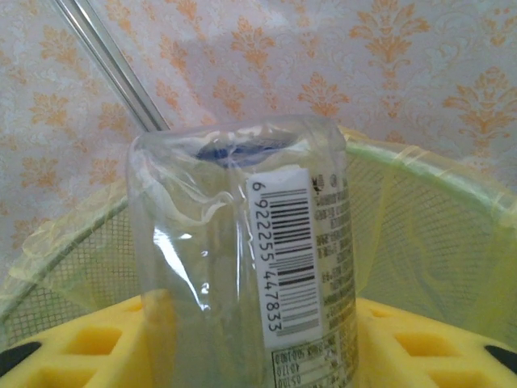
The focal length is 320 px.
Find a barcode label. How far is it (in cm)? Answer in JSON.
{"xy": [279, 196], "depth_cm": 6.2}
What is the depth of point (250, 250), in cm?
6.3
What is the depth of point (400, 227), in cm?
17.1
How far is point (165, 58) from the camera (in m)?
0.436
